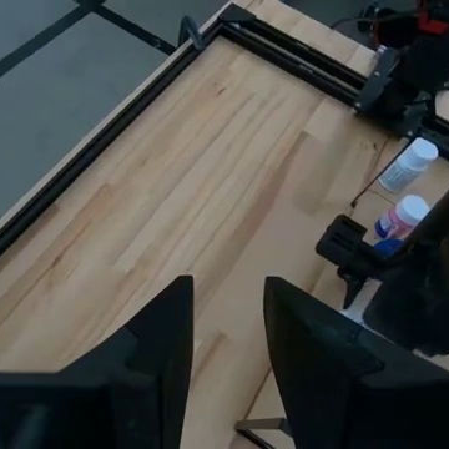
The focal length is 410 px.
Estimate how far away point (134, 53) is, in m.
2.009
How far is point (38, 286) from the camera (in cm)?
54.4
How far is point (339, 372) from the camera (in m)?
0.064
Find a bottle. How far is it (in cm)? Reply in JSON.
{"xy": [420, 154], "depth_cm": 62.4}
